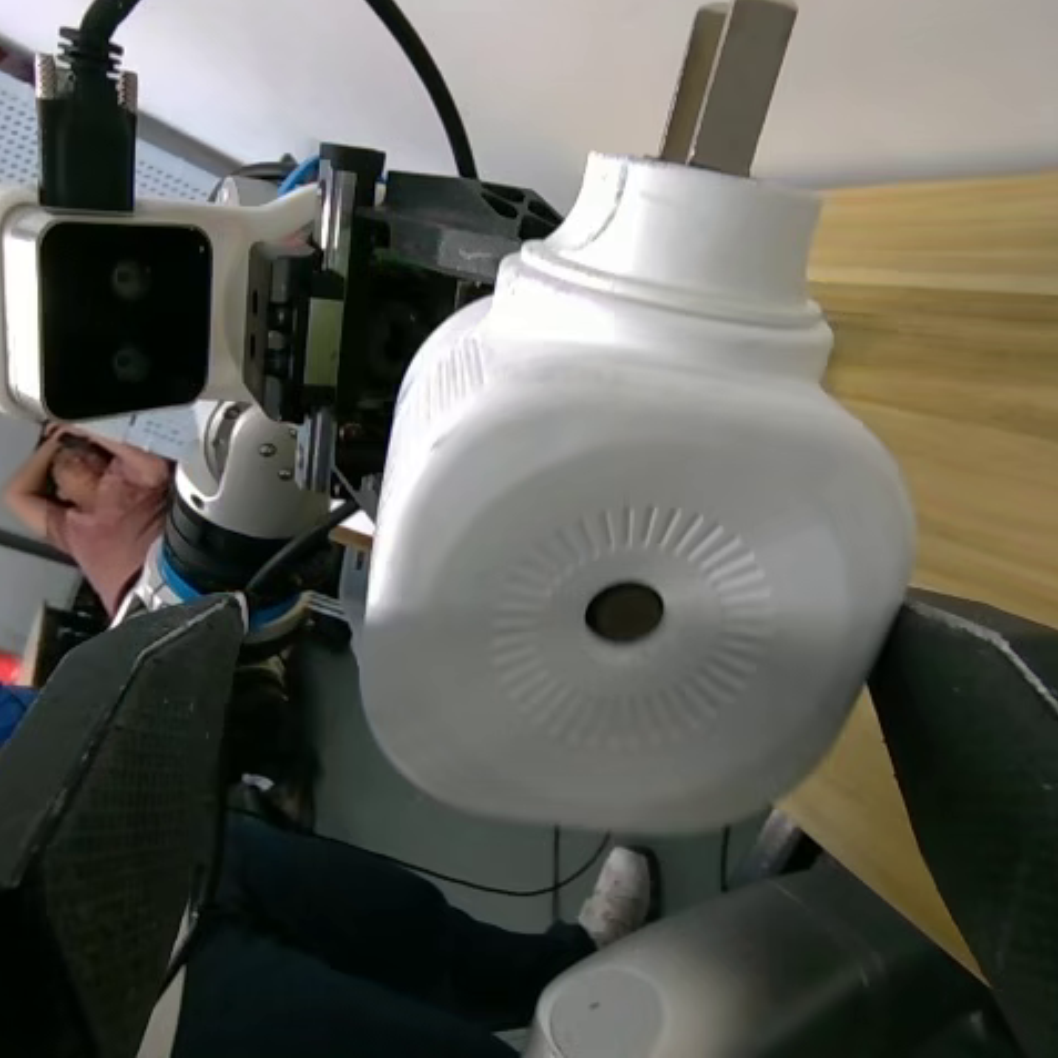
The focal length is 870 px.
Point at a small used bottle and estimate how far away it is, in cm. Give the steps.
Pixel: (637, 580)
Opposite edges: (594, 826), (710, 171)
Size in pixels = √((710 - 594)² + (826 - 171)²) = 665 px
True size ≈ 7.2 cm
Distance = focal length × true size / size in pixels = 870 × 7.2 / 665 = 9.4 cm
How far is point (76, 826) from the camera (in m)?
0.062
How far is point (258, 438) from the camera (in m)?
0.293
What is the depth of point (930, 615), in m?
0.085
